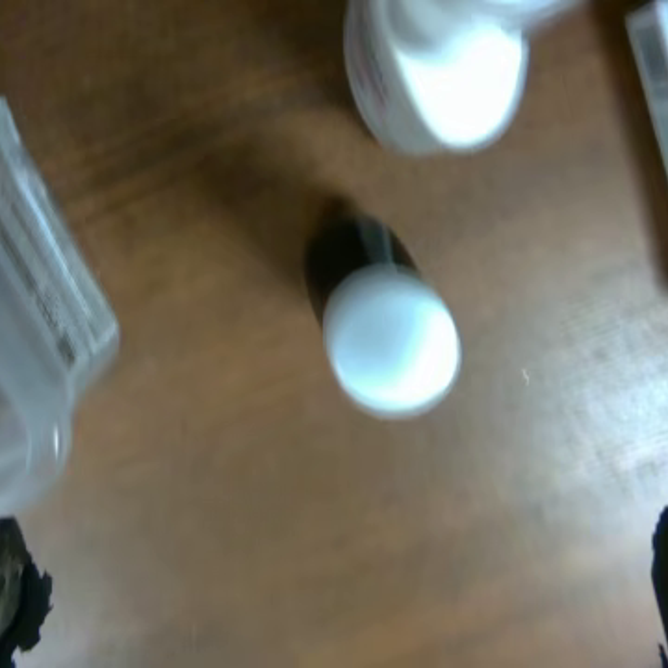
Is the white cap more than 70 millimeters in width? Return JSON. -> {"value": false}
